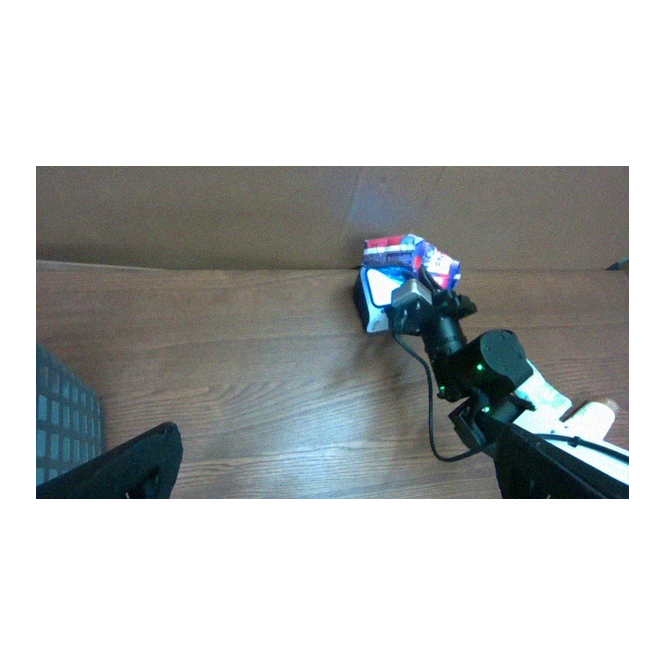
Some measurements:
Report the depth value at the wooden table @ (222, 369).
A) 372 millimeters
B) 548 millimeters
B)
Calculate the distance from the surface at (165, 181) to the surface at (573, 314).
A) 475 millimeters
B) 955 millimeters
B)
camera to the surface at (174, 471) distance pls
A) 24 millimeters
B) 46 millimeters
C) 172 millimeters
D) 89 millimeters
D)
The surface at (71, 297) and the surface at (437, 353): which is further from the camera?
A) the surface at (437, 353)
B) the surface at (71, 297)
B)
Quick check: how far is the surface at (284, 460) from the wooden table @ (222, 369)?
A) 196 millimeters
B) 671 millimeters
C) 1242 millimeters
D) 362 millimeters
A)
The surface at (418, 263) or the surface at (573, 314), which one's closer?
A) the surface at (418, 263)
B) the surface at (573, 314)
A)
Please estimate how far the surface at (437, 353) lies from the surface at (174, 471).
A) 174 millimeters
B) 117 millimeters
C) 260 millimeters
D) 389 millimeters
D)
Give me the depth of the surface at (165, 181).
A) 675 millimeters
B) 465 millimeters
B)
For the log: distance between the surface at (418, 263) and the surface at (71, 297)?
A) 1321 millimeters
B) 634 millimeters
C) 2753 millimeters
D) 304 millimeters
B)
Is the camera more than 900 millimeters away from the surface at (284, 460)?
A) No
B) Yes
A)
